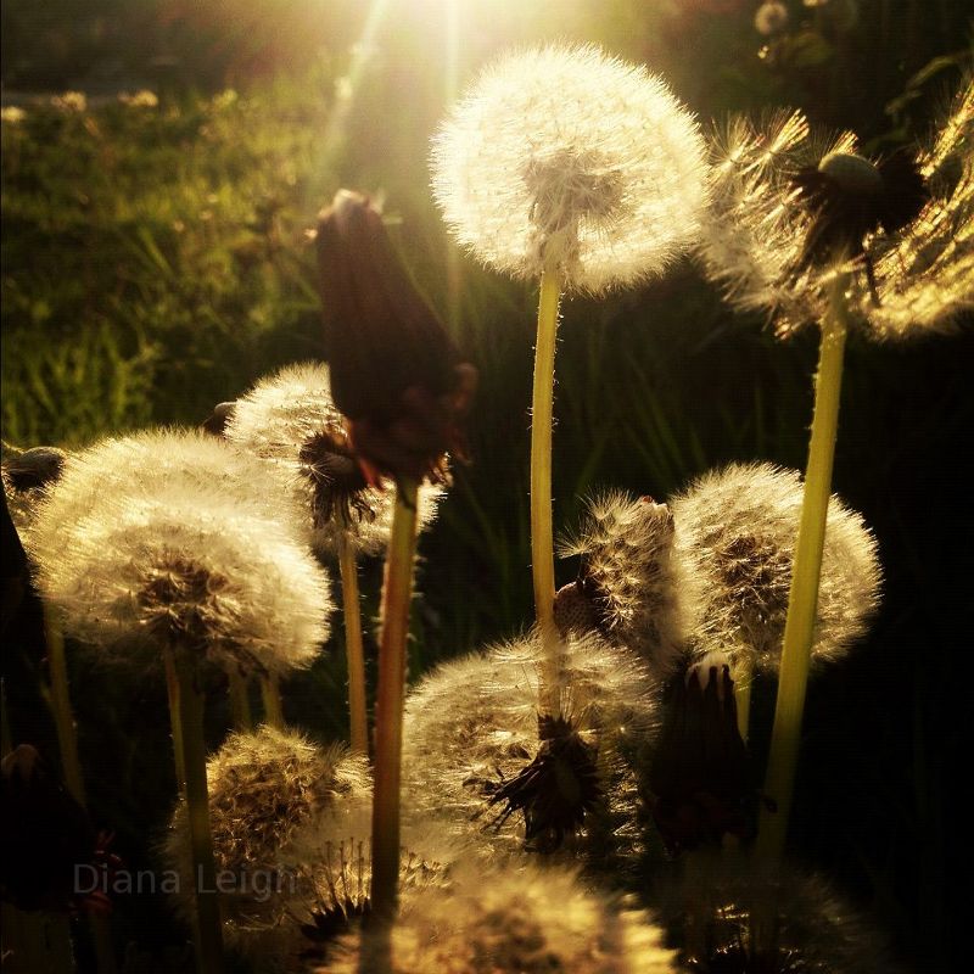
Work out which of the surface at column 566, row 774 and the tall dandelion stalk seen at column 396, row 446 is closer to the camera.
tall dandelion stalk seen at column 396, row 446

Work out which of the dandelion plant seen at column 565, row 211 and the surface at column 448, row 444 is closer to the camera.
surface at column 448, row 444

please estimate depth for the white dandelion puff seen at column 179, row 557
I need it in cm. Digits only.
27.1

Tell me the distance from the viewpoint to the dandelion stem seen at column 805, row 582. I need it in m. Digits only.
0.287

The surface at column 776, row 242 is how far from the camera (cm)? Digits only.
30.0

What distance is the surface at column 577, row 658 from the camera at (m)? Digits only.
0.298

